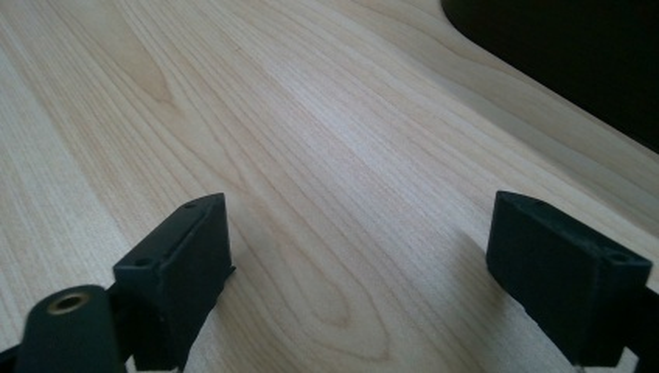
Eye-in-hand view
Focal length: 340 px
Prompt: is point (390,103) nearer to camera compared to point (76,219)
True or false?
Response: false

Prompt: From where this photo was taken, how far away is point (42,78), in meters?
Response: 0.141

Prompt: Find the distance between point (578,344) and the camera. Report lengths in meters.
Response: 0.061

